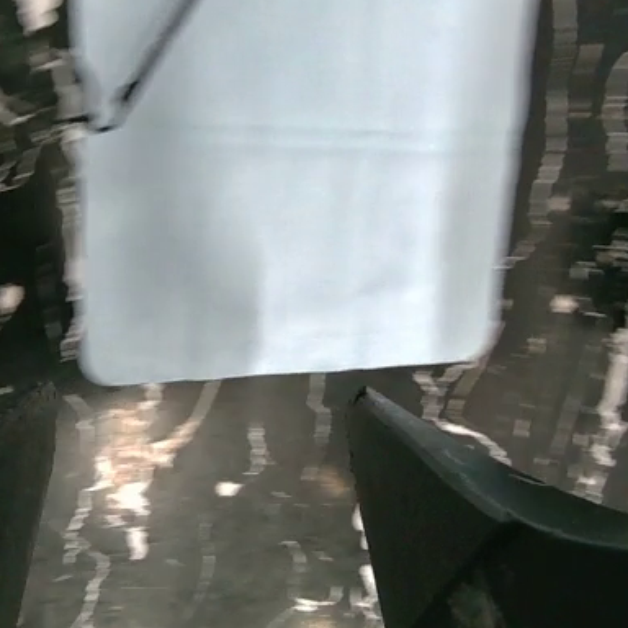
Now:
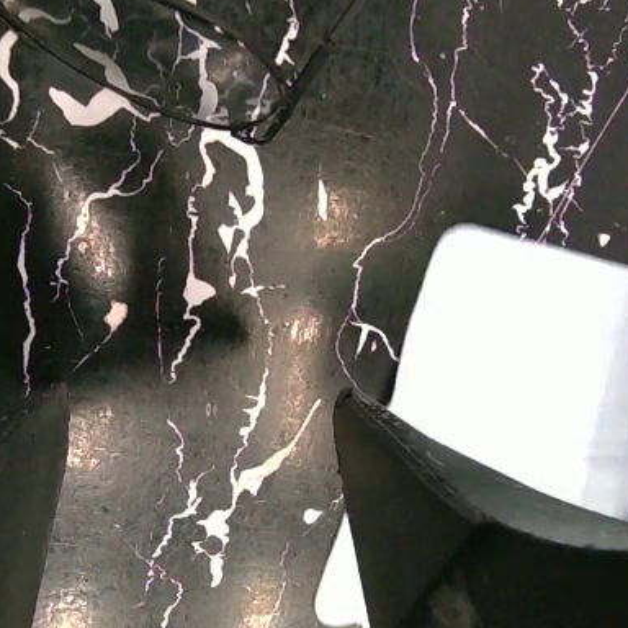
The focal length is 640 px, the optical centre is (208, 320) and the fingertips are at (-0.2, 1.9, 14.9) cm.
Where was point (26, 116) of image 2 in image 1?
out of view
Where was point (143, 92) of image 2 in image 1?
[7, 100]
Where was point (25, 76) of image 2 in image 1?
out of view
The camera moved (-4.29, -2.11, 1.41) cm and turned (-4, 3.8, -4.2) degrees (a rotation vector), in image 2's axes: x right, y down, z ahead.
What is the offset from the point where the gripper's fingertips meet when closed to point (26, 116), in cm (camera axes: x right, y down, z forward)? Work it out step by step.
In image 1: out of view, so can't triangulate
Estimated depth ~ 13.4 cm
Right of the camera = (x - centre x) * depth / focal length = (26 - 208) * 13.4 / 640 = -3.8 cm
Down from the camera = (y - centre y) * depth / focal length = (116 - 320) * 13.4 / 640 = -4.3 cm
From the fingertips = (right, down, depth) - fingertips = (-3.8, -4.3, 13.4) - (-0.2, 1.9, 14.9) = (-3.6, -6.2, -1.5) cm
Between the fingers? no
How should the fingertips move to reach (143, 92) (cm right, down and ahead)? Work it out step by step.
In image 1: (7, 100)
Lens distortion: small
With the camera's turn undone = (7, 100) rotated by (4, -3.8, 4.2) degrees = (-28, 26)
Disparity in x = -28 - 143 = -171 px
Pixels from centre = -28 - 208 = -236 px
Depth = (focal length * move right - pixels from centre * move ahead) / disparity = (640 * (-4.29) - (-236) * 1.41) / (-171) = (-2745.6 - (-332.76)) / (-171) = -2412.84 / (-171) = 14.1 cm
Right of the camera = (x - centre x) * depth / focal length = (143 - 208) * 14.1 / 640 = -1.4 cm
Down from the camera = (y - centre y) * depth / focal length = (92 - 320) * 14.1 / 640 = -5.0 cm
From the fingertips = (right, down, depth) - fingertips = (-1.4, -5.0, 14.1) - (-0.2, 1.9, 14.9) = (-1.2, -6.9, -0.8) cm
Between the fingers? no
